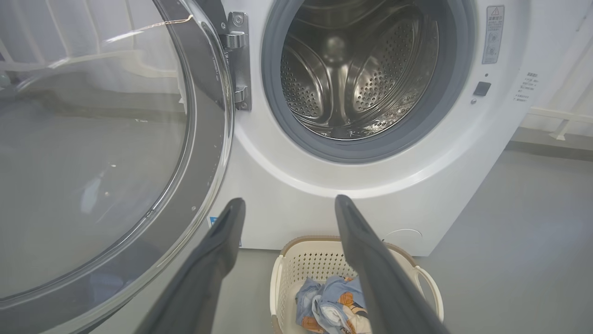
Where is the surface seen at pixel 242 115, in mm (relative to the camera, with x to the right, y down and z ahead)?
(-88, -76, 383)

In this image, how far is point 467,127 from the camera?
39.8cm

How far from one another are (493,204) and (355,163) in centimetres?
75.5

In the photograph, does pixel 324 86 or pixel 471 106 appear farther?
pixel 324 86

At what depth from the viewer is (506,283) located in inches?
22.30

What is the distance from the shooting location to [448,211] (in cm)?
49.5

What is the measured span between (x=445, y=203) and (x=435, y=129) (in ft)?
0.59

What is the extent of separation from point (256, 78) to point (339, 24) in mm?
350

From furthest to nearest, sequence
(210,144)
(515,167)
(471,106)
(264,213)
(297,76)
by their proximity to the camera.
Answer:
(515,167) → (297,76) → (264,213) → (471,106) → (210,144)

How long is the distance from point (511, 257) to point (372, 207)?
1.726 feet

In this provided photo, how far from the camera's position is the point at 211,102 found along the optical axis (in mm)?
227

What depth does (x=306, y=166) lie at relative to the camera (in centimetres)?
44.4

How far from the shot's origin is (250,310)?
0.47 m

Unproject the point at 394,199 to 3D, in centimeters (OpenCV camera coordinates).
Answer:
(20.5, 8.0, 47.1)

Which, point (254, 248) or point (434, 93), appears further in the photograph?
point (254, 248)

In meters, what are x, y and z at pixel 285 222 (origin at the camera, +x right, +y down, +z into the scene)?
(-0.022, 0.137, 0.508)

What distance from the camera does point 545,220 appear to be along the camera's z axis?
0.78m

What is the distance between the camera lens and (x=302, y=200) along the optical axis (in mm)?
469

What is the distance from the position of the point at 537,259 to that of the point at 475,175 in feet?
1.61

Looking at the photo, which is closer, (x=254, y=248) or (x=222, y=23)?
(x=222, y=23)

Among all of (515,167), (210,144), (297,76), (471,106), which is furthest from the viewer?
(515,167)

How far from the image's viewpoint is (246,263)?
55.6cm

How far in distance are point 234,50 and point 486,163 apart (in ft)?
1.59
